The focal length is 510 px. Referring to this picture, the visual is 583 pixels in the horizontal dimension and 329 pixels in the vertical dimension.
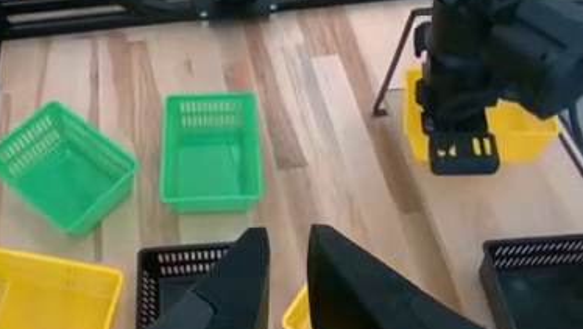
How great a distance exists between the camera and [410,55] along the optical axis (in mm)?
785

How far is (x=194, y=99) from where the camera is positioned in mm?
643

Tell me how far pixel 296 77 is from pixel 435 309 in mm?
687

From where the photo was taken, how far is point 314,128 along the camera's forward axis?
0.693m

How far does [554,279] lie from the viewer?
1.802 ft

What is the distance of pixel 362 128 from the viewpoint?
2.295 ft

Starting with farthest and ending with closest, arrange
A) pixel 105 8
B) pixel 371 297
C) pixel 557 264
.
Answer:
1. pixel 105 8
2. pixel 557 264
3. pixel 371 297

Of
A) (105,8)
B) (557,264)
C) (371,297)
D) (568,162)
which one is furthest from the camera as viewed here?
(105,8)

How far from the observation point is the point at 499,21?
380 millimetres

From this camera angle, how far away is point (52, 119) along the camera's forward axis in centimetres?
61.7

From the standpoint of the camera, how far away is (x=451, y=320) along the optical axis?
0.224ft

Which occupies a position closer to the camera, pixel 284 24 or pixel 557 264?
pixel 557 264

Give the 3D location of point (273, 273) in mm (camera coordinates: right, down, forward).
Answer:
(-22, 124, 576)

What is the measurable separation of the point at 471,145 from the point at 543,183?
0.228m

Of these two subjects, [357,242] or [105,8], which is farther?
[105,8]

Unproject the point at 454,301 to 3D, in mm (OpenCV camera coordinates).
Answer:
(179, 152, 579)

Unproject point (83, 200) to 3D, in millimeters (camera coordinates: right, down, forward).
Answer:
(-258, 45, 601)

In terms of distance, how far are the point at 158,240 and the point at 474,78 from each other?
1.245 ft

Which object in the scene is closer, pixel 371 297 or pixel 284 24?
pixel 371 297

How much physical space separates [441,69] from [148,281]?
1.180 feet

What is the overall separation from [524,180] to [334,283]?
60.6 cm

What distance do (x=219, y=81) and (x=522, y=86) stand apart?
444mm

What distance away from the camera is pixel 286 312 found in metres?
0.500
